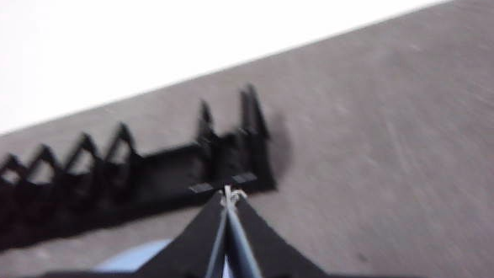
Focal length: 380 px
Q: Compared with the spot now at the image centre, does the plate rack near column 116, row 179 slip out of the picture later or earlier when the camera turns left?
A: later
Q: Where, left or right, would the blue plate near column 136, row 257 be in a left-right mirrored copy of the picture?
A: right
